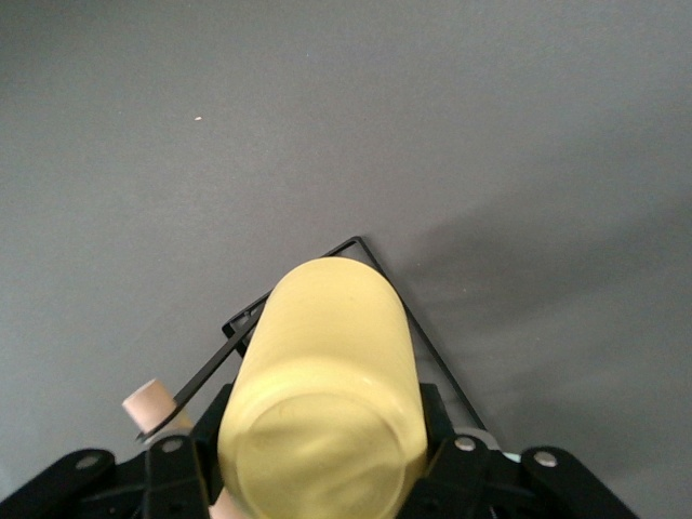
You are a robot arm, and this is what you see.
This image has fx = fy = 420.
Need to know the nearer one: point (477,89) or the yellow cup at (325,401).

The yellow cup at (325,401).

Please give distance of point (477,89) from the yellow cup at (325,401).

Approximately 0.237 m.

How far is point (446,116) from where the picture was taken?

Approximately 0.275 m.

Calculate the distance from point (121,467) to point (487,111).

Approximately 0.268 m.

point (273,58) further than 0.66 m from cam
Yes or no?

No.

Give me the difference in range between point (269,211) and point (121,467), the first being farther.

Approximately 0.195 m.

